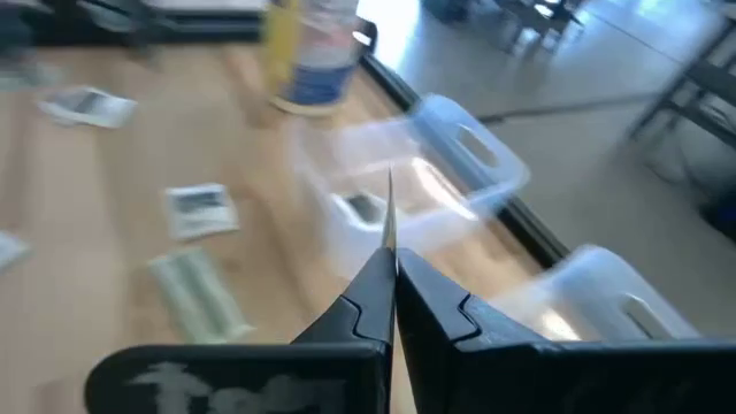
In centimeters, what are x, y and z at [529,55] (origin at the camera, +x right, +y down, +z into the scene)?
(137.1, -124.1, 310.1)

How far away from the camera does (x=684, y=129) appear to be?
2691mm

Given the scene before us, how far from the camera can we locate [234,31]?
53.3 cm

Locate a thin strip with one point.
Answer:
(389, 207)

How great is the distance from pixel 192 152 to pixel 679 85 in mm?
3033

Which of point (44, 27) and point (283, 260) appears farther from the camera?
point (44, 27)

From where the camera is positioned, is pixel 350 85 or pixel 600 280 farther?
pixel 350 85

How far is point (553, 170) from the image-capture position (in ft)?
6.811

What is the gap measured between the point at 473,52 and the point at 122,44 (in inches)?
113.18

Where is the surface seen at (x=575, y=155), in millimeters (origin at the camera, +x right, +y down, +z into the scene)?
(1258, -291, 2224)

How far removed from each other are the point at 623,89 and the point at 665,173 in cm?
108.2

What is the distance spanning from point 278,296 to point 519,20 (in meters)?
3.368

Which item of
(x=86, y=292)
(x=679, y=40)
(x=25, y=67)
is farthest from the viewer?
(x=679, y=40)

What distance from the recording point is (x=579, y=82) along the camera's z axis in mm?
2940

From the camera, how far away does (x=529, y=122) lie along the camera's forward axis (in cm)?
237.0

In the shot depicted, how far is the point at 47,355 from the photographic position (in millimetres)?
232

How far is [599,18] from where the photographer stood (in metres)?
3.886

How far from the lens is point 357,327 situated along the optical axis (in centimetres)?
6.3
